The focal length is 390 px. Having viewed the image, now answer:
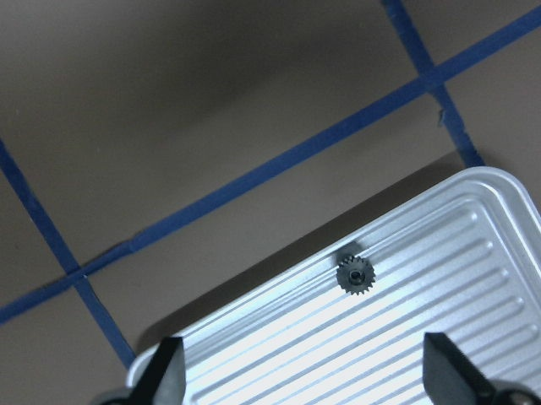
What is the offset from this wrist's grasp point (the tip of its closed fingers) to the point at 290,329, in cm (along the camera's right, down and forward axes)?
(-0.1, 1.9, 7.7)

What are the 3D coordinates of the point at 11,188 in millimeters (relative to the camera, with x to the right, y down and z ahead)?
(-158, -8, 237)

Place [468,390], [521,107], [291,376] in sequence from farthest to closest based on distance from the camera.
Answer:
[291,376], [521,107], [468,390]

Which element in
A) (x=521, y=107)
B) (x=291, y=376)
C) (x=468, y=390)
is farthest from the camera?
(x=291, y=376)

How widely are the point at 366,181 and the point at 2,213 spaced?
22.1 centimetres

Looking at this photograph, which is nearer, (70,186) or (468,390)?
(468,390)

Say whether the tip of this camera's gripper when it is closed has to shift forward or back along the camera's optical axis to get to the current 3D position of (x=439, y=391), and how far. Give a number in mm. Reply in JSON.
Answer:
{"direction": "back", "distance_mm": 29}

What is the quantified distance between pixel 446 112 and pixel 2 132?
0.260 m

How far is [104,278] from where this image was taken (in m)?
0.242

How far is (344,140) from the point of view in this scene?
22.5 centimetres

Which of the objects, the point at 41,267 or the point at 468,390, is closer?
the point at 468,390

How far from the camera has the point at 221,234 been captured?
23.5cm

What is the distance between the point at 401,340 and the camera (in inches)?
9.22

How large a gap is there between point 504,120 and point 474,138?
0.062 feet

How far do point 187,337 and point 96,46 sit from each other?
0.179 metres

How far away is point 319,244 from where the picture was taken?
0.233 metres

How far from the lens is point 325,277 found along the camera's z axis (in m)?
0.232

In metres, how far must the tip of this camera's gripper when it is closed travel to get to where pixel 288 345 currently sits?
0.083

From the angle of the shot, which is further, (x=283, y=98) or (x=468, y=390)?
(x=283, y=98)

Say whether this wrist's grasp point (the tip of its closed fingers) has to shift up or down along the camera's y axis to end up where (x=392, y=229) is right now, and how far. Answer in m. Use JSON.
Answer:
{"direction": "up", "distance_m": 0.042}

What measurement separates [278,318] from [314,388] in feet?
0.164

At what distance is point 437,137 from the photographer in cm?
22.2

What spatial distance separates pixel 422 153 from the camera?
223 mm

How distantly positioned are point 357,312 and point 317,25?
0.166 meters

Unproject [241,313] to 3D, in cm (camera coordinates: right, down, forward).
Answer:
(-1.9, 6.7, 23.7)

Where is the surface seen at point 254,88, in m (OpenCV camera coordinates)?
(-0.010, -0.065, 0.224)

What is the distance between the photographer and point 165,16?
22.1 cm
